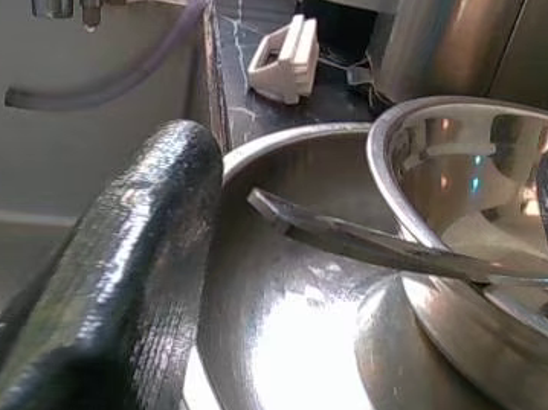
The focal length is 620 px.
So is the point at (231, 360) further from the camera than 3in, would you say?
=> yes
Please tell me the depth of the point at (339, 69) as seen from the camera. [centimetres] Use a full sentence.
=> The point at (339, 69) lies at roughly 37cm from the camera.
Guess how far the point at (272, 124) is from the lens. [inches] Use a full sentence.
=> The distance between the lens and the point at (272, 124) is 12in.
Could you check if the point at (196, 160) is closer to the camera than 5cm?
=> no
